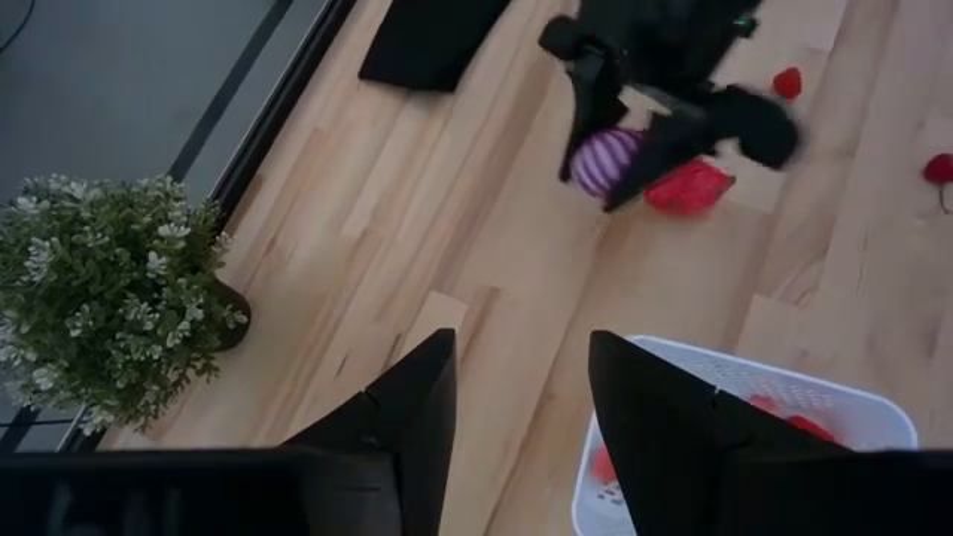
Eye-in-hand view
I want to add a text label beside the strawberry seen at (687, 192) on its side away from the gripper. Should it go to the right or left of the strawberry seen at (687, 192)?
Right

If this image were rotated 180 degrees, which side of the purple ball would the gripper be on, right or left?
Right

